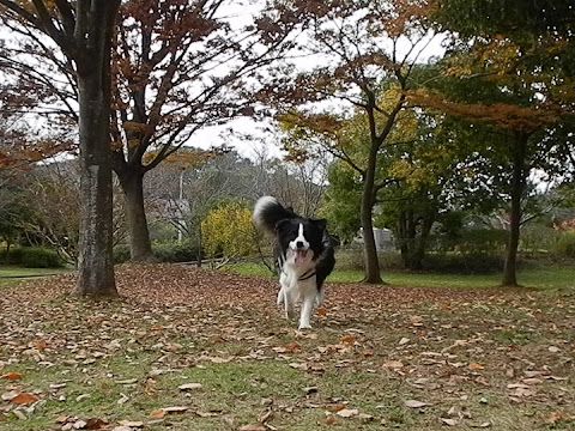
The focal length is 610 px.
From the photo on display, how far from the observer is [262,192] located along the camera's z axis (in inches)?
1263

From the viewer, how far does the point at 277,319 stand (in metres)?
6.97

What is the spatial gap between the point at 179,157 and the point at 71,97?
4649 mm

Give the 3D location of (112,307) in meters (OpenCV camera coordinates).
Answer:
(-2.23, 1.16, 7.84)

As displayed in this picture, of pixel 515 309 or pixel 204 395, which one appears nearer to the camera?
pixel 204 395

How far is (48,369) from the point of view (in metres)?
4.50

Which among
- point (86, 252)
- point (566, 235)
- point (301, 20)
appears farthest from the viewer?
point (566, 235)

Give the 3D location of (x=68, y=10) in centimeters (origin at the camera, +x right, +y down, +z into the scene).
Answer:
(-304, -286, 860)

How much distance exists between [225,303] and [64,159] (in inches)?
623

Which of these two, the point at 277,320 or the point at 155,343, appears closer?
the point at 155,343

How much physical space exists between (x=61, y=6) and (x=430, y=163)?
12.6m

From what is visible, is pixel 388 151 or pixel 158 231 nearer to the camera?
pixel 388 151

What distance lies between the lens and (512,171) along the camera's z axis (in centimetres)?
1986

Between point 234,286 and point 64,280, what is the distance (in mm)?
3828

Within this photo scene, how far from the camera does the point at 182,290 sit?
1289 centimetres

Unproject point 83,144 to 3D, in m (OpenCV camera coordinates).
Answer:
(-2.73, -0.95, 8.27)

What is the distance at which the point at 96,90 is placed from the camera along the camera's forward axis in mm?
8315

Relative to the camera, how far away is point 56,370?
4.46m

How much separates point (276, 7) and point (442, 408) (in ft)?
41.5

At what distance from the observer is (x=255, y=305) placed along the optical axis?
29.2 feet

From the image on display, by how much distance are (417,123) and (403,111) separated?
0.71 meters

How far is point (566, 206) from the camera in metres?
23.0

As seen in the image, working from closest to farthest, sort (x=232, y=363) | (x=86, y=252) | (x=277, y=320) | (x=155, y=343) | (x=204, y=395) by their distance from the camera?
1. (x=204, y=395)
2. (x=232, y=363)
3. (x=155, y=343)
4. (x=277, y=320)
5. (x=86, y=252)
